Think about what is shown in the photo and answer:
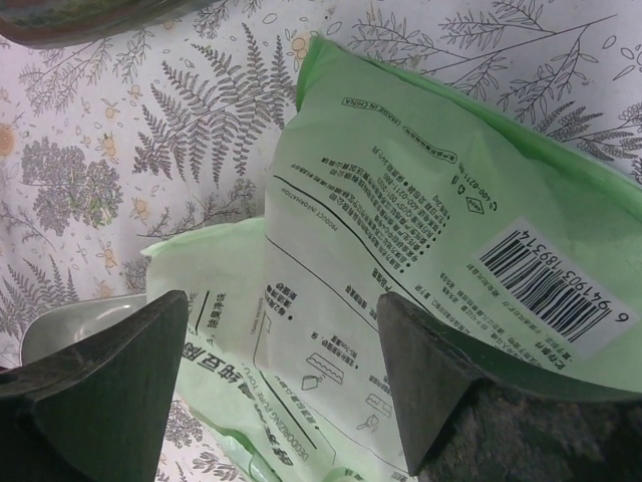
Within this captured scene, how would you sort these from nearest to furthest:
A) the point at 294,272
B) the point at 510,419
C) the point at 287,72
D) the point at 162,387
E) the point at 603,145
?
the point at 510,419 < the point at 162,387 < the point at 294,272 < the point at 603,145 < the point at 287,72

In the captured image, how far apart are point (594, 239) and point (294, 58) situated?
0.639 ft

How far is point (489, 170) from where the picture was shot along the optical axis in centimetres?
21.1

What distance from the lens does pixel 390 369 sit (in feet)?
0.43

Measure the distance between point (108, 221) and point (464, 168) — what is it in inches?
11.46

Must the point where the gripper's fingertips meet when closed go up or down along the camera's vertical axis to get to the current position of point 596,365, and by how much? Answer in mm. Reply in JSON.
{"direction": "down", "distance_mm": 37}

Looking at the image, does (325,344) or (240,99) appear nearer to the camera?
(325,344)

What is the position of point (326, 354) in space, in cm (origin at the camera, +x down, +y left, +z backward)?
(5.1, -0.2, -19.3)

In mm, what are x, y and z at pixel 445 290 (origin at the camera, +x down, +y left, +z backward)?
(23, -58, -208)

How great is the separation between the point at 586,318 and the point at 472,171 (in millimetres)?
85

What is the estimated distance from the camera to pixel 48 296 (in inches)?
15.99

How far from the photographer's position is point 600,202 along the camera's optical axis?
0.716 feet

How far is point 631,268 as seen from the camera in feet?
0.68

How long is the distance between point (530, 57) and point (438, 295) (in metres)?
0.13

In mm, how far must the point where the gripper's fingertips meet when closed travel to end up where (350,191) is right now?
67

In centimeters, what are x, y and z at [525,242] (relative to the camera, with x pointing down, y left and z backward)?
(0.1, -9.4, -20.9)

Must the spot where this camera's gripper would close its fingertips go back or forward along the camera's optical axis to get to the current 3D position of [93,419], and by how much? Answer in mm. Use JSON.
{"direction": "back", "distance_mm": 74}

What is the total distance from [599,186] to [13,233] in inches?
19.08

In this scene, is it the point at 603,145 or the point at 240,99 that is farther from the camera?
the point at 240,99

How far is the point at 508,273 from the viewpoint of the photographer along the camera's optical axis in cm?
21.0

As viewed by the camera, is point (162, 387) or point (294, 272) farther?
point (294, 272)

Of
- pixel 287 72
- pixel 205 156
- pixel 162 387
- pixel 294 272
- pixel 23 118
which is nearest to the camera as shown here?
pixel 162 387

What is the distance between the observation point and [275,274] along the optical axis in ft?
0.61

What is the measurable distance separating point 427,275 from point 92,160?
0.977 ft

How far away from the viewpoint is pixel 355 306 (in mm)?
193

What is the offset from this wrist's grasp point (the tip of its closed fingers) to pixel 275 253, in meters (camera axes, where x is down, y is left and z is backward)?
(-0.015, 0.006, -0.037)

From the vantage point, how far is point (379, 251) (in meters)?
0.20
